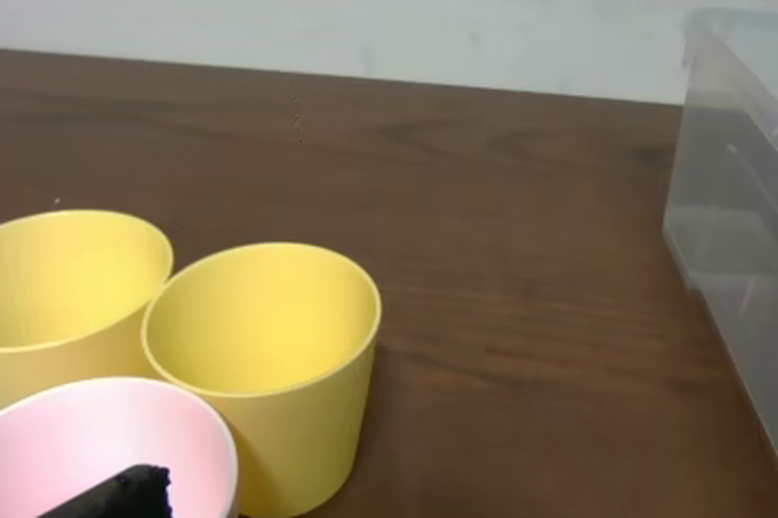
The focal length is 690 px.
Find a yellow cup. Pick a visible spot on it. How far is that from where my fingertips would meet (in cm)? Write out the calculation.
Where the fingertips would meet: at (483, 498), depth ≈ 9.5 cm
Yellow cup: at (264, 317), depth ≈ 27.4 cm
Forward = object depth - fingertip depth = 27.4 - 9.5 = 17.9 cm
Right of the fingertips ≈ -8.9 cm
Down from the fingertips ≈ -0.9 cm
Distance = sqrt(forward^2 + right^2 + down^2) = sqrt(17.9^2 + (-8.9)^2 + (-0.9)^2) = 20.0 cm
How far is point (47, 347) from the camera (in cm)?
21.0
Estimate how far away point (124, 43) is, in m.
0.577
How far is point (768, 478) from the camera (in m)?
0.304
